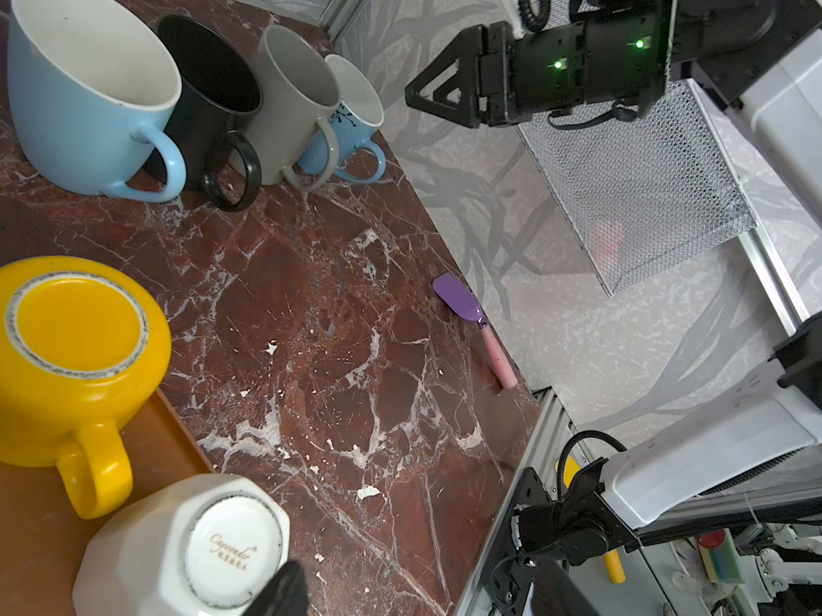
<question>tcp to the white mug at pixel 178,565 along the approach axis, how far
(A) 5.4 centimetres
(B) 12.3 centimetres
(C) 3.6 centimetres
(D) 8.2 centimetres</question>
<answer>A</answer>
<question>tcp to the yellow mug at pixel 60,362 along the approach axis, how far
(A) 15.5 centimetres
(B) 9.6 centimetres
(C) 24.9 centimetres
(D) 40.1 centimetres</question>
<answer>B</answer>
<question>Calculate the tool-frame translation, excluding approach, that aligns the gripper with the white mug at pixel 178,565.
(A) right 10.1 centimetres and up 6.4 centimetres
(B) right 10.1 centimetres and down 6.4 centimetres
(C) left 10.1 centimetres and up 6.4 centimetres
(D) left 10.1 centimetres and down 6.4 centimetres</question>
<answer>D</answer>
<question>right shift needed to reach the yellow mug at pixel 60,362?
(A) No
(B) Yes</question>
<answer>A</answer>
